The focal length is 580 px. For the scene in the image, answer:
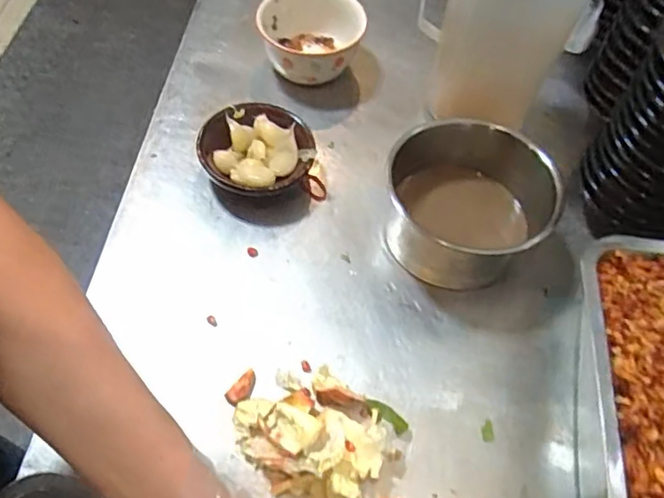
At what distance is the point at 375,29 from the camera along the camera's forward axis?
2.582 ft

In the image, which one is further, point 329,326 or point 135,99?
point 135,99

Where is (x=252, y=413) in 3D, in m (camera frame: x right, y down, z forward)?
(-0.066, 0.135, 0.466)

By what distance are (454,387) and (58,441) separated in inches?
13.32

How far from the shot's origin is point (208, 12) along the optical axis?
0.779 m

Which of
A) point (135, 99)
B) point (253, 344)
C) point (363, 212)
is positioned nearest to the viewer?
point (253, 344)

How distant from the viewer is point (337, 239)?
59.9 centimetres

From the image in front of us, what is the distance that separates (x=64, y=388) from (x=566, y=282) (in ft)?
1.519

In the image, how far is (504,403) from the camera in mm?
514

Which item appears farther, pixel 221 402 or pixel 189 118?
pixel 189 118

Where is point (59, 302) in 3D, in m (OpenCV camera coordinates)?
(-0.148, 0.029, 0.302)

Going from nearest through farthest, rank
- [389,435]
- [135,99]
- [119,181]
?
[389,435], [119,181], [135,99]

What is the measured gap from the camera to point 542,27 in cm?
61.0

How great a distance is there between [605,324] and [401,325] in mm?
173

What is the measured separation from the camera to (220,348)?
51.4 cm

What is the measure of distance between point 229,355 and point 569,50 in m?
0.555

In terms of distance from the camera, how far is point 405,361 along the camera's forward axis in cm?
52.9

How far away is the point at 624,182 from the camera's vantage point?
0.566 m

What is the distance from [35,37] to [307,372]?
191.8 centimetres

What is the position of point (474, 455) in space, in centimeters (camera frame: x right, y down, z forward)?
(11.6, 17.1, 47.9)

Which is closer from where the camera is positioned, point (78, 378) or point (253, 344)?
point (78, 378)

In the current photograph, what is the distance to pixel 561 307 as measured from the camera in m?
0.563

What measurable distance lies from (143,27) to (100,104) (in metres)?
0.354
